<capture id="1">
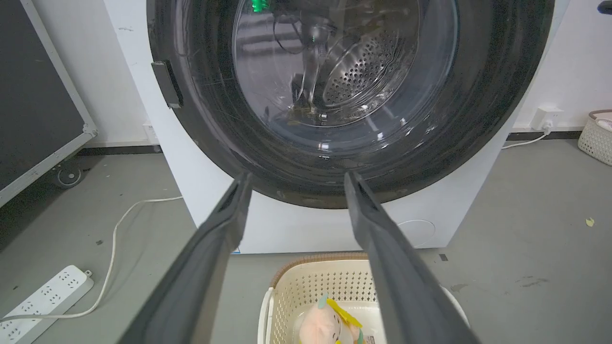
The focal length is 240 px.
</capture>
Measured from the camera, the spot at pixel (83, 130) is 0.883 m away.
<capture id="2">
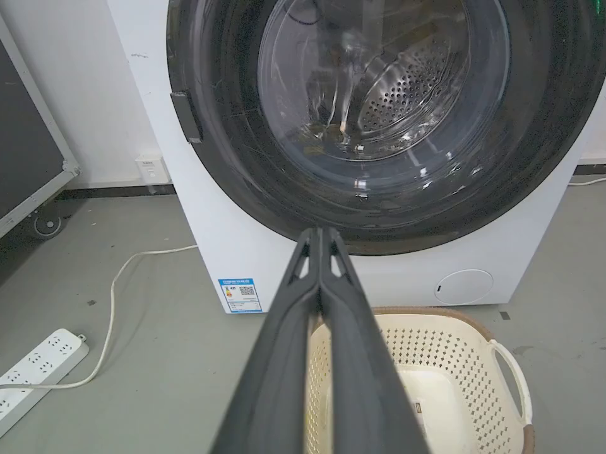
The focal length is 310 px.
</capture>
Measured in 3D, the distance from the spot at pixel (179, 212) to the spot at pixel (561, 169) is 1.032 m.
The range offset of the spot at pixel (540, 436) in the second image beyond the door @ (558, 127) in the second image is 0.124 m.
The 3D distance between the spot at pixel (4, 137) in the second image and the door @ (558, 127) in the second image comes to 1.215 m.
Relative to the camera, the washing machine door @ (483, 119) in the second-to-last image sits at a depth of 0.319 m.
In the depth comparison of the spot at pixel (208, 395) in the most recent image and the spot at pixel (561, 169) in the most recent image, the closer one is the spot at pixel (561, 169) in the most recent image.
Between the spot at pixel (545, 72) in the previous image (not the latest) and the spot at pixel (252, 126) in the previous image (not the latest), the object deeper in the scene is the spot at pixel (545, 72) in the previous image (not the latest).
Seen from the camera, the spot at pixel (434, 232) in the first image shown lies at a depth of 0.541 m.
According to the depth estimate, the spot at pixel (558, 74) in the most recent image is 0.302 m from the camera.
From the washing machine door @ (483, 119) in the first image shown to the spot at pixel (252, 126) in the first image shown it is 0.336 m.
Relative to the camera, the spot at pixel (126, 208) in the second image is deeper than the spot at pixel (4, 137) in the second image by 0.299 m.
